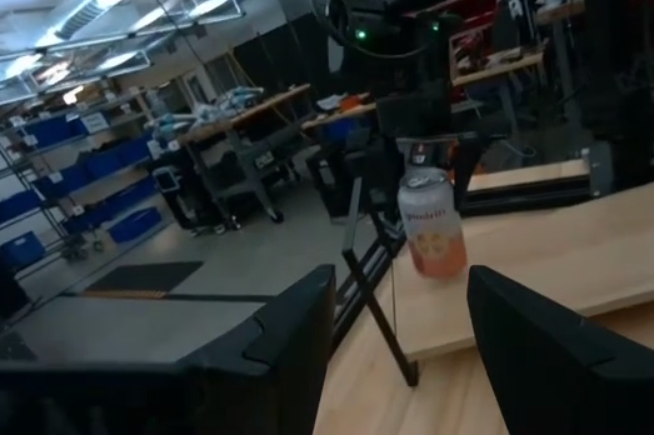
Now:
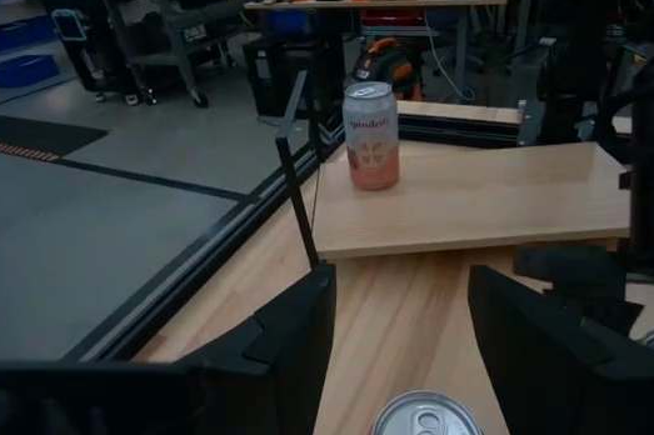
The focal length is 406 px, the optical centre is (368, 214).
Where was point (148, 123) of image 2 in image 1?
[235, 246]
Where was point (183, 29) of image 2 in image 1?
[254, 159]
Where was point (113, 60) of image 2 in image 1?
[201, 199]
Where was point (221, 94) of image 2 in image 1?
[294, 206]
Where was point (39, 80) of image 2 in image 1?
[147, 229]
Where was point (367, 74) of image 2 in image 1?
[422, 158]
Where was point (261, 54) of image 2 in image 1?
[323, 163]
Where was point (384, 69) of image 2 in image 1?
[438, 149]
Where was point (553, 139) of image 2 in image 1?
[631, 181]
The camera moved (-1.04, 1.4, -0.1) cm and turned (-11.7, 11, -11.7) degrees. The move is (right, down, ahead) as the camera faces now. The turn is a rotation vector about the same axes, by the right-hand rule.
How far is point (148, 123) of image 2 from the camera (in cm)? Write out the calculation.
Match in image 1: (235, 246)
Lens distortion: small
With the camera's turn undone = (235, 246) rotated by (11.7, -11, 11.7) degrees = (144, 123)
Shift in x = 144 - 148 = -4 px, too small to triangulate
Estimated depth ≈ 332.6 cm
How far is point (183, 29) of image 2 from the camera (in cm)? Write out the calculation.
Match in image 1: (254, 159)
Lens distortion: small
With the camera's turn undone = (254, 159) rotated by (11.7, -11, 11.7) degrees = (179, 29)
Shift in x = 179 - 183 = -4 px, too small to triangulate
Estimated depth ≈ 325.1 cm
